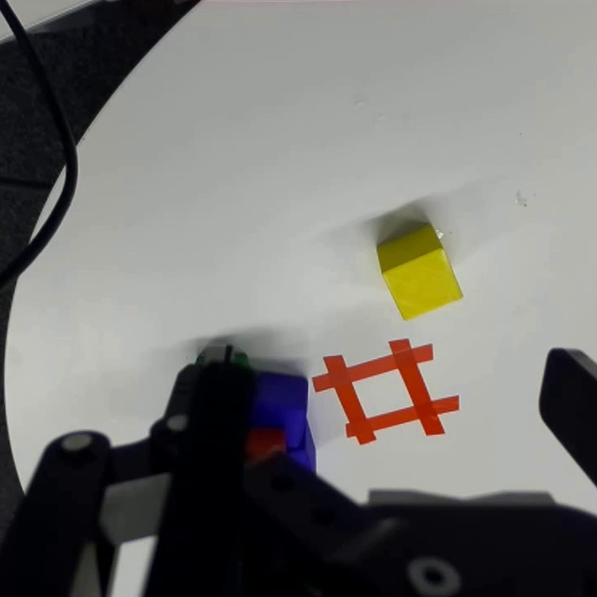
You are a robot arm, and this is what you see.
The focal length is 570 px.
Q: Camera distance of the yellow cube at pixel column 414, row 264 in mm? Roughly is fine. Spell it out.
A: Four hundred thirty-four millimetres
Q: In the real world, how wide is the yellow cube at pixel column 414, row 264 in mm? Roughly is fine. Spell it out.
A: Fifty millimetres
